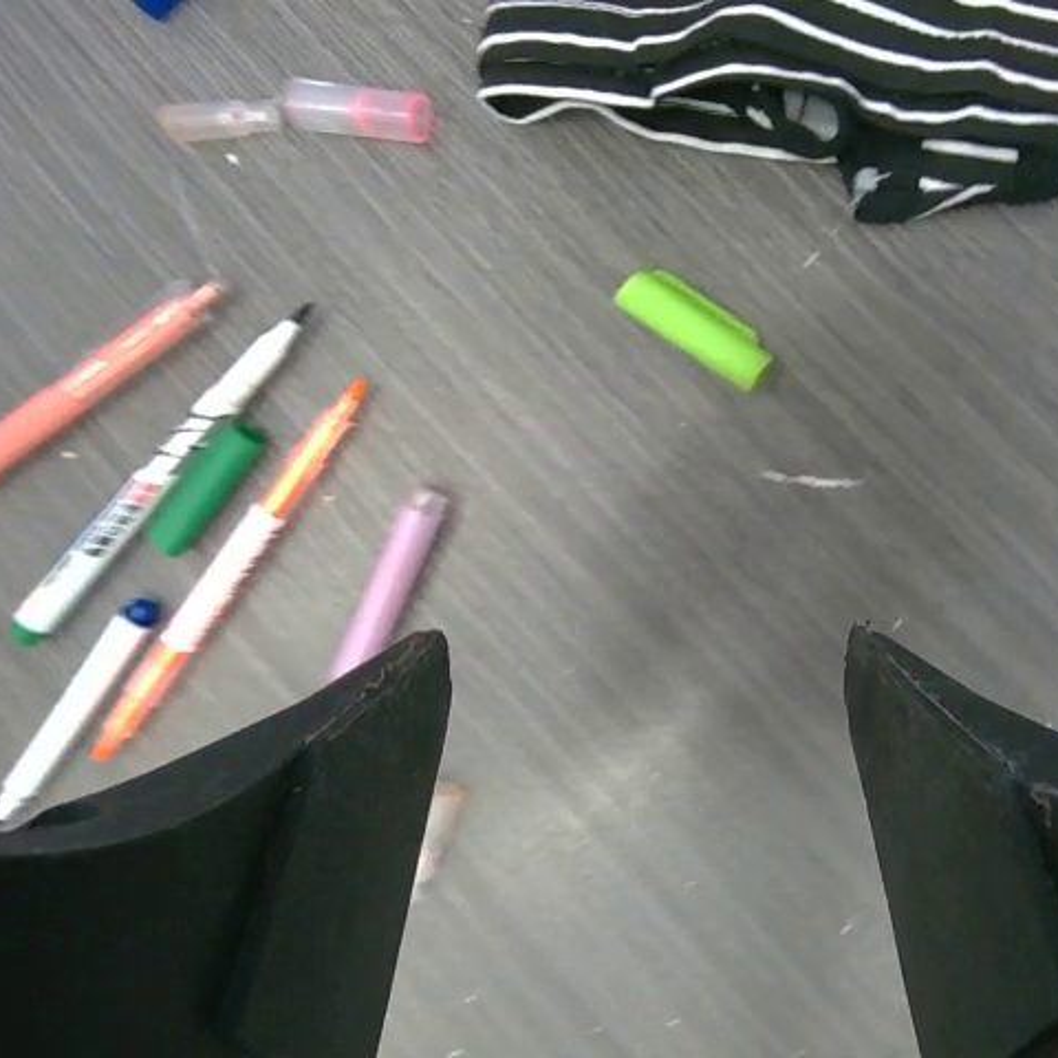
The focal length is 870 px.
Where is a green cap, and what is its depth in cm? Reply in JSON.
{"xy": [201, 494], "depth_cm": 24.1}
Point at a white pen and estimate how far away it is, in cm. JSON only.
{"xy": [126, 512], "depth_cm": 24.6}
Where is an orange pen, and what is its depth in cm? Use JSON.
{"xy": [263, 519], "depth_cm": 23.8}
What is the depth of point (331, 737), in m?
0.097
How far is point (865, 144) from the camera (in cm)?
20.4
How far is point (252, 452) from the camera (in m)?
0.241
